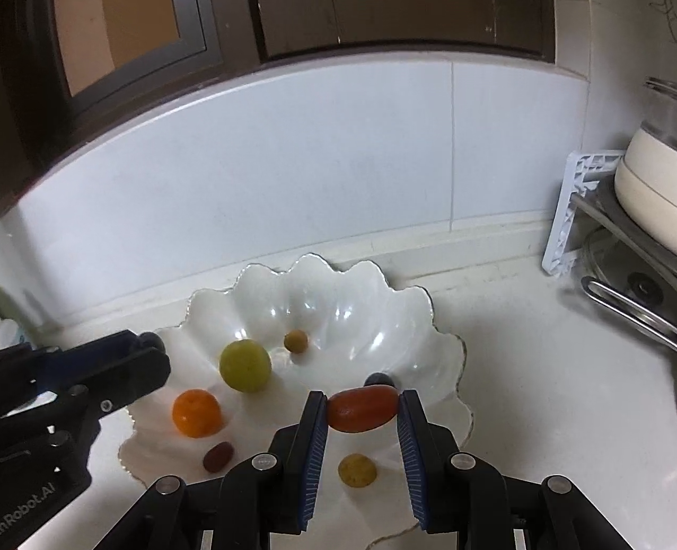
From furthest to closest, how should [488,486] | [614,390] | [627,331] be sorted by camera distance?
[627,331] > [614,390] > [488,486]

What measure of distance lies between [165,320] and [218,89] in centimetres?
27.7

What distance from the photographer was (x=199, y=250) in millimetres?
341

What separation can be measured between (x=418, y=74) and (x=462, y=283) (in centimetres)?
23.8

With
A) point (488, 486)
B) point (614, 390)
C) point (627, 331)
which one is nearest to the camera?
point (488, 486)

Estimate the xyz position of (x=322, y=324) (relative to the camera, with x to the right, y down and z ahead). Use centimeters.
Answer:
(-1.6, 4.9, 31.9)

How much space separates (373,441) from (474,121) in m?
0.314

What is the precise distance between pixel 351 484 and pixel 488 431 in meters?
0.121

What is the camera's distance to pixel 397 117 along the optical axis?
28.1 centimetres

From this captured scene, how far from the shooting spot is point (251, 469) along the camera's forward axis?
7.0cm

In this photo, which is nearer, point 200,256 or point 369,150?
point 369,150

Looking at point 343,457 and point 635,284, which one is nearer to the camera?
point 343,457

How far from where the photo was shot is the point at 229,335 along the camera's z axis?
31.9cm

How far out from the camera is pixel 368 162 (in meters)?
0.308

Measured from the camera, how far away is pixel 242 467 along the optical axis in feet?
0.233

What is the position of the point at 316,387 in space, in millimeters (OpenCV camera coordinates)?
(-20, 101, 282)

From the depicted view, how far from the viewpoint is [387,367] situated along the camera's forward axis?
27.3cm

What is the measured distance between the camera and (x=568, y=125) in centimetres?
28.6

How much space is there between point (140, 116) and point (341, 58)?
213 millimetres

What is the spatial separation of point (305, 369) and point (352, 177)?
0.630 feet

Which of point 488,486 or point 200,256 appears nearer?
point 488,486

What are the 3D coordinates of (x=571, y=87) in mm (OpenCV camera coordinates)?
(254, -225, 255)

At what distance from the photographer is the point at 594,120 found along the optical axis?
0.277 m
